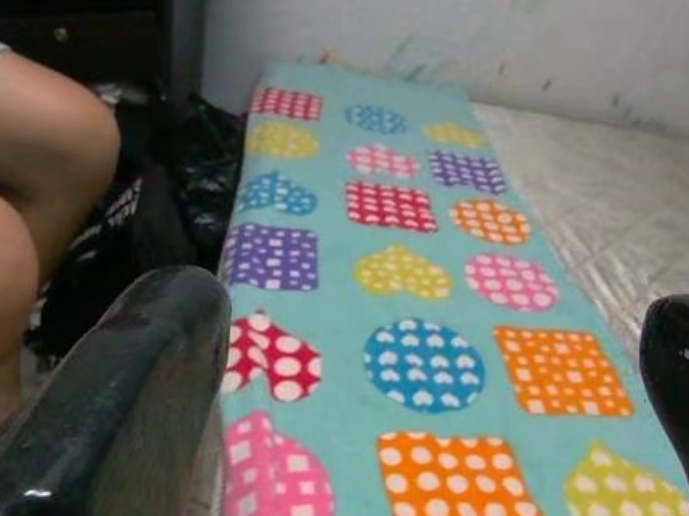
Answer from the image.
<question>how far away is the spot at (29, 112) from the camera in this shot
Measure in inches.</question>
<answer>26.3 in.</answer>
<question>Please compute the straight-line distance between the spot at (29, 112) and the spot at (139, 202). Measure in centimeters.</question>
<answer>24.4 cm.</answer>
